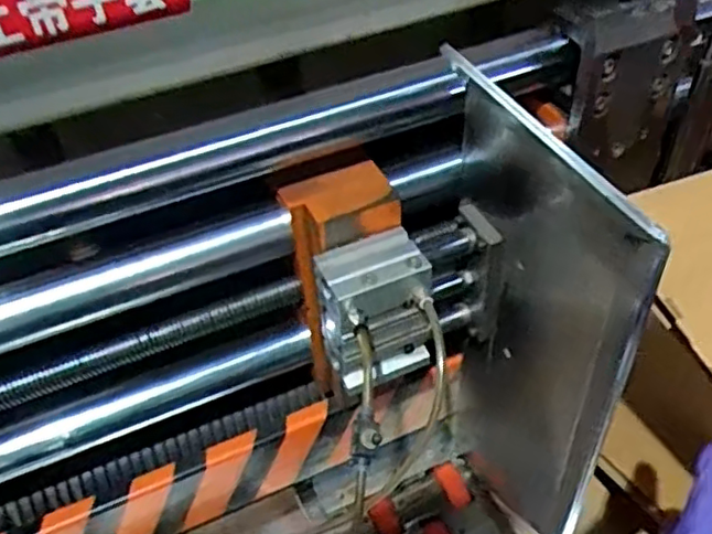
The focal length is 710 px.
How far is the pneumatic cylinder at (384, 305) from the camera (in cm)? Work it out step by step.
Opposite edges: (376, 234), (376, 386)
Real span ≈ 15.1 cm
Apparent span = 386 - 234 = 152 px
Depth = focal length * real span / apparent span = 710 * 15.1 / 152 = 70.5 cm
